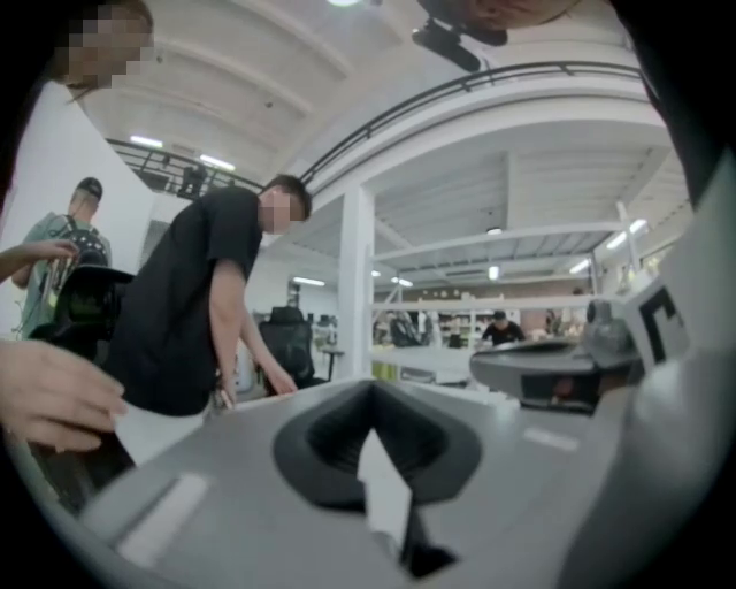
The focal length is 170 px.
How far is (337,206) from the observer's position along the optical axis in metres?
1.983

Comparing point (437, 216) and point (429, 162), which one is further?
point (437, 216)

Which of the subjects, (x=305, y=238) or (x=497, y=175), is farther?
(x=305, y=238)

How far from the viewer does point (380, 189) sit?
1636mm

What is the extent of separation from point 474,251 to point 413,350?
102.4cm

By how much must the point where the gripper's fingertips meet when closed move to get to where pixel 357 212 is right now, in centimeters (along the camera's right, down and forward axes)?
(-12.3, -82.1, 141.7)

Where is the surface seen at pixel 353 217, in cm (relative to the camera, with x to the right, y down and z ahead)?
(-14.8, -71.8, 154.6)

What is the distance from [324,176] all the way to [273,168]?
13.252 feet

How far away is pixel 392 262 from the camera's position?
1605mm

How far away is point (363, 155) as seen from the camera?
147.7 cm

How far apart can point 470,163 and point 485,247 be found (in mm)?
1086

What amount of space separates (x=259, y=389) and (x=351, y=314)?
991 mm

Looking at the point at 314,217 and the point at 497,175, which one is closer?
the point at 497,175

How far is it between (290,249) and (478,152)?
12.057 feet

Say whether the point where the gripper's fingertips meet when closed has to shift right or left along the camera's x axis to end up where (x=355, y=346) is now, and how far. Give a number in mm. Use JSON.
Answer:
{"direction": "left", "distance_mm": 119}

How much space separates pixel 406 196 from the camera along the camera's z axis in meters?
2.076

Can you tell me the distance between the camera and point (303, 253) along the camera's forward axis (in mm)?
3862

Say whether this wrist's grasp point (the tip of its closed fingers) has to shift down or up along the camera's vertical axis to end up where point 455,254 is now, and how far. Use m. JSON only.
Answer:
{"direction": "up", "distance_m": 0.380}

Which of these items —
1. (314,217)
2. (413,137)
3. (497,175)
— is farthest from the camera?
(314,217)

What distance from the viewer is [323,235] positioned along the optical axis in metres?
3.216

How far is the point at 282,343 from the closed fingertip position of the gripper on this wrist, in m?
1.580

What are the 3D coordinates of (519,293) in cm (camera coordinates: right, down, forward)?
(498.9, -1.7, 473.5)

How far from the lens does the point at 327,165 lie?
8.047ft

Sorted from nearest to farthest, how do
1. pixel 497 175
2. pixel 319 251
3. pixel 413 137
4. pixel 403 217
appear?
pixel 413 137, pixel 497 175, pixel 403 217, pixel 319 251

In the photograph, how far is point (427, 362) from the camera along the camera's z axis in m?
1.135

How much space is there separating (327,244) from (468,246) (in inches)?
123.17

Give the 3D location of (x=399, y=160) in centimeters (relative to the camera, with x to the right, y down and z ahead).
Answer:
(26.3, -116.8, 128.1)
